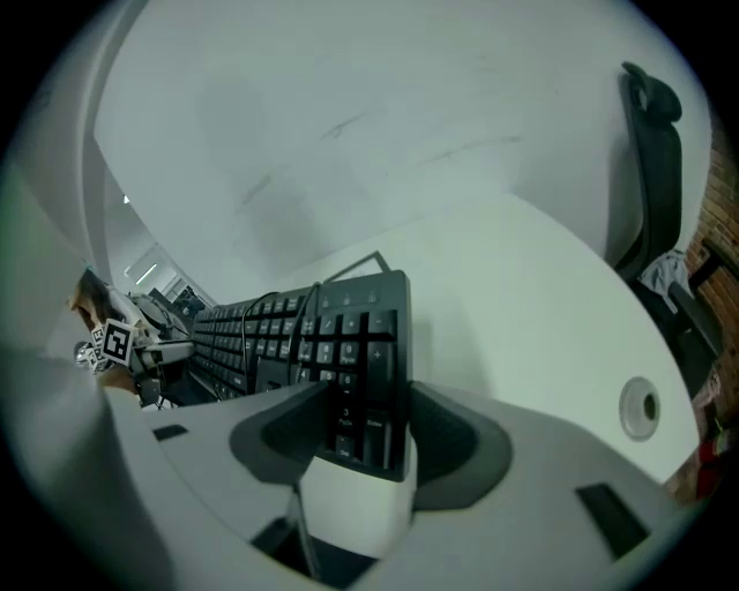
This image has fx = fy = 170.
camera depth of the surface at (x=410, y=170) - 37 cm
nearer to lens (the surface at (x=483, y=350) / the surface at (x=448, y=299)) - the surface at (x=483, y=350)
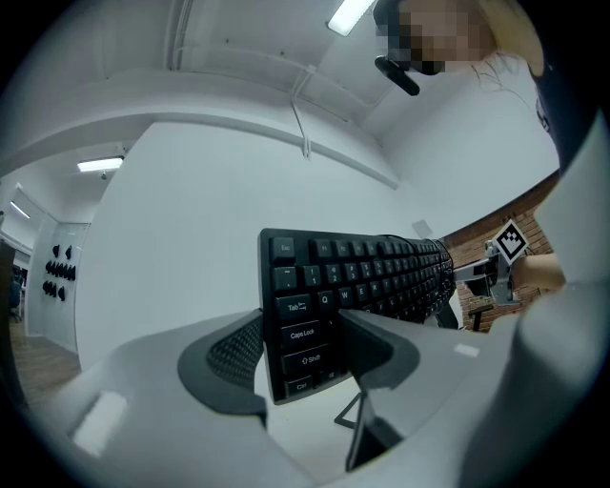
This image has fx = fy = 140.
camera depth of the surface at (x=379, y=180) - 138 cm
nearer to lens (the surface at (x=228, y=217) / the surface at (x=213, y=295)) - the surface at (x=213, y=295)
